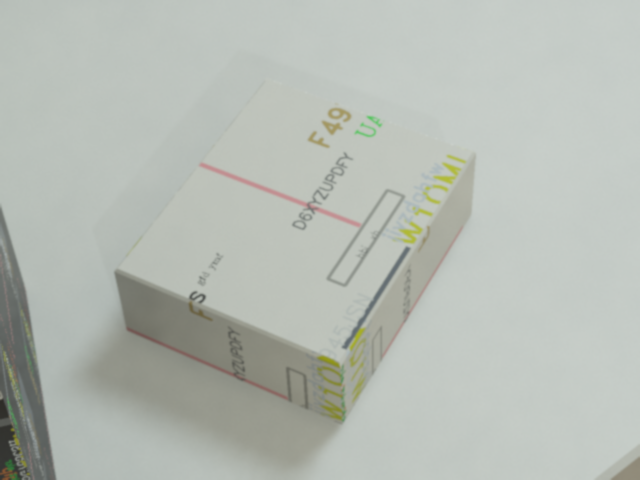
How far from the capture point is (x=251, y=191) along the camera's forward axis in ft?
1.336

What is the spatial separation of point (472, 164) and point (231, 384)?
9.2 cm

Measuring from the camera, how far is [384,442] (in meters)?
0.387

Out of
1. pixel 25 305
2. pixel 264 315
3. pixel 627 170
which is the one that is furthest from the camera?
pixel 627 170

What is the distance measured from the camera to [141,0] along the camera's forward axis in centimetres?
50.3

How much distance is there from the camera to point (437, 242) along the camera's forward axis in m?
0.412

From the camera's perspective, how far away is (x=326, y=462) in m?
0.383

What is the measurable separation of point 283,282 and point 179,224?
35mm

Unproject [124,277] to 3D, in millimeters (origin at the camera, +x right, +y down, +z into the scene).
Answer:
(-52, 10, 391)

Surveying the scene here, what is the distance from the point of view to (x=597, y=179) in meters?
0.444

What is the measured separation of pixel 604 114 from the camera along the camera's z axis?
46.2 centimetres

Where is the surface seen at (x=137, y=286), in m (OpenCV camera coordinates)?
(-0.049, 0.012, 0.391)

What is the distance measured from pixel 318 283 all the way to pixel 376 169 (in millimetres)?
43

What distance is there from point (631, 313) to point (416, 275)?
2.45 inches

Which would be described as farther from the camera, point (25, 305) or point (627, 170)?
point (627, 170)

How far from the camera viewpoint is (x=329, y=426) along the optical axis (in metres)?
0.391

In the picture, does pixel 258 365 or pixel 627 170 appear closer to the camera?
pixel 258 365

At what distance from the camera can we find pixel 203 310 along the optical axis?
1.256 ft

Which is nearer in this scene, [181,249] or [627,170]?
[181,249]

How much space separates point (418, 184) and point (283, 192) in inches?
1.48

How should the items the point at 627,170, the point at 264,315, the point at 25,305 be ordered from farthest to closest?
the point at 627,170 → the point at 25,305 → the point at 264,315

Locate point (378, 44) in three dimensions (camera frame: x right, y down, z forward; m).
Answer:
(0.019, -0.065, 0.486)

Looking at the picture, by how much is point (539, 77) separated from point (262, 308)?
0.144 meters
